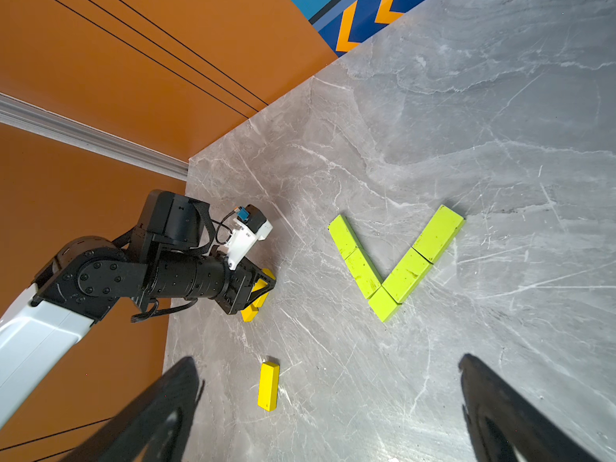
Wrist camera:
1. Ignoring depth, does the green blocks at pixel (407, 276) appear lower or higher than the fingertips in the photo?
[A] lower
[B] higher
B
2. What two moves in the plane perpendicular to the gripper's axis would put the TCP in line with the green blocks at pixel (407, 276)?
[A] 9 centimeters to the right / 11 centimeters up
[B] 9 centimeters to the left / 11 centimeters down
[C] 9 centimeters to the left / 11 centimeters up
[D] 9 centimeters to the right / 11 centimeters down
D
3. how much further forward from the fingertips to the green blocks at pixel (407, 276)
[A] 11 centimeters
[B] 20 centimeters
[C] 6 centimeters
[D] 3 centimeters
B
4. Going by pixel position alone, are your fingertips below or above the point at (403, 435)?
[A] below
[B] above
B
